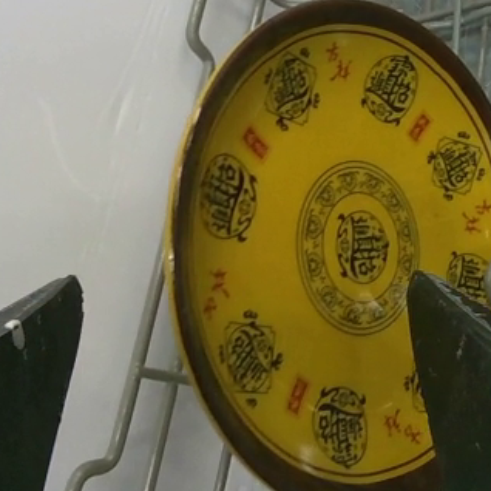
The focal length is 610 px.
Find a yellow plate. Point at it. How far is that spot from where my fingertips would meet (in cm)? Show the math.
Where the fingertips would meet: pixel (244, 291), depth ≈ 14.9 cm
Yellow plate: pixel (346, 165), depth ≈ 19.2 cm
Forward = object depth - fingertip depth = 19.2 - 14.9 = 4.3 cm
Right of the fingertips ≈ 3.2 cm
Down from the fingertips ≈ -3.4 cm
Distance = √(forward² + right² + down²) = √(4.3² + 3.2² + (-3.4)²) = 6.3 cm
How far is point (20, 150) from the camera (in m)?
0.220
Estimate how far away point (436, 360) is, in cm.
12.8
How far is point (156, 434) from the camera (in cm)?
24.2
